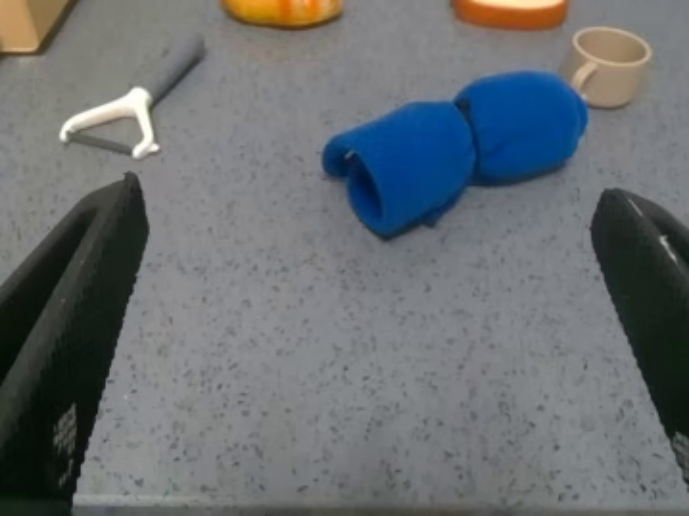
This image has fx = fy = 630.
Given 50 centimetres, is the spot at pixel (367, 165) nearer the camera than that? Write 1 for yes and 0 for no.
1
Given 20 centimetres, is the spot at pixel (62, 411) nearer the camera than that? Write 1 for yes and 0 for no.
1
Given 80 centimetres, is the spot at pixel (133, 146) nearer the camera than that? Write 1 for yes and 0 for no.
1
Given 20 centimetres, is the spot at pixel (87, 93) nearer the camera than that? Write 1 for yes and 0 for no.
0
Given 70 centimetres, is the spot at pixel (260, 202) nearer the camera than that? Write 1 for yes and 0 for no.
1
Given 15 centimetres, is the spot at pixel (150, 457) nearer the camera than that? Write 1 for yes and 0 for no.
0
